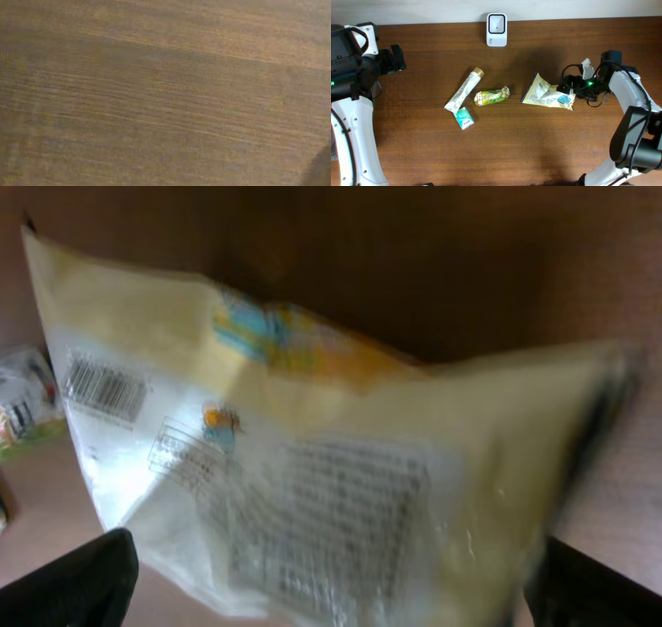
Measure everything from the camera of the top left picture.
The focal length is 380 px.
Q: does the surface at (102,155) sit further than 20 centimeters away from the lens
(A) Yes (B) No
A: A
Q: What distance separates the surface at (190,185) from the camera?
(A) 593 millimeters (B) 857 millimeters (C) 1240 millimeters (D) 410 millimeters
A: D
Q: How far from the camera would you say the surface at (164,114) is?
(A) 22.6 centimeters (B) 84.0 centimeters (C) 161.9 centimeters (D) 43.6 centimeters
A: D
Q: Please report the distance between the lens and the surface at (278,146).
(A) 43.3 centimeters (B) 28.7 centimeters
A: A
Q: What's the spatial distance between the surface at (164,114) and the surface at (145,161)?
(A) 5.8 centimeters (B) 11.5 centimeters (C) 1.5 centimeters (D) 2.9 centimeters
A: A
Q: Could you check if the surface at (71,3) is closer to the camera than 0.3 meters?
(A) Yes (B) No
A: B
